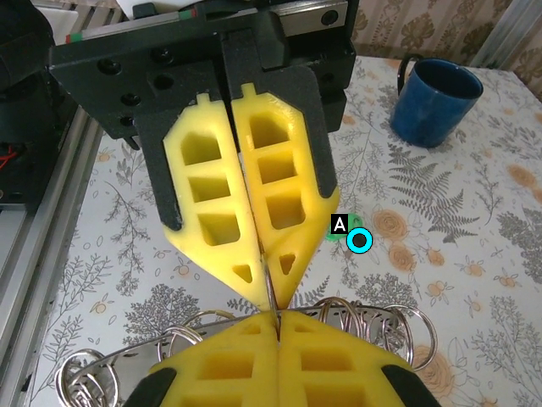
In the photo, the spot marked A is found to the right of the gripper.
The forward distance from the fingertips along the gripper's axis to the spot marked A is 22 centimeters.
